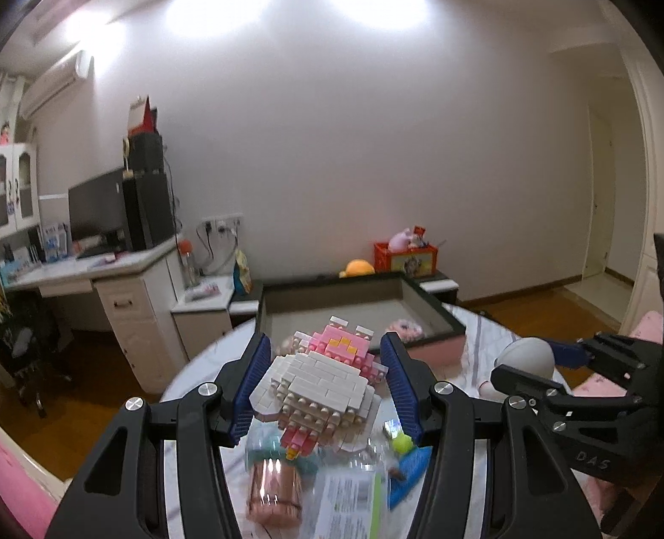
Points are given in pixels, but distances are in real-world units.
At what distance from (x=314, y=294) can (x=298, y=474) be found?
1.133 feet

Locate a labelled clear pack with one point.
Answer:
(350, 505)

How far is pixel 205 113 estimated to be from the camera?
44.34 inches

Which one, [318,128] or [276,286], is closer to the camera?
[276,286]

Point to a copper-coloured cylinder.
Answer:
[274, 495]

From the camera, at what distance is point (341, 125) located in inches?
50.36

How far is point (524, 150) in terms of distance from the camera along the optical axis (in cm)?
147.7

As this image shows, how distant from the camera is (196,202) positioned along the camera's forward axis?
50.45 inches

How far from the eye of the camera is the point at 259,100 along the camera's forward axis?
3.806 ft

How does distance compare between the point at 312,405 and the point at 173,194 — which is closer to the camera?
the point at 312,405

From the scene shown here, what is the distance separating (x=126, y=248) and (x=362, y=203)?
130.7 cm

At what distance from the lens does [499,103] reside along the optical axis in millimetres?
1336

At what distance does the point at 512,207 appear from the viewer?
1609 mm

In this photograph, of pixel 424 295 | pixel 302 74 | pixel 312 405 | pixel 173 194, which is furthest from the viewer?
pixel 173 194

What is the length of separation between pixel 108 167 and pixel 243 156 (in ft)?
3.05

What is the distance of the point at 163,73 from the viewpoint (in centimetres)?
97.3

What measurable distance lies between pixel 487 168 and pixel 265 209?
4.888 feet

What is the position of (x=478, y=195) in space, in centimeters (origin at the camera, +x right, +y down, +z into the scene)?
(99.8, -50.2, 153.8)

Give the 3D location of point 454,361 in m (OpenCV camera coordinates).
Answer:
(0.172, 0.128, 0.321)
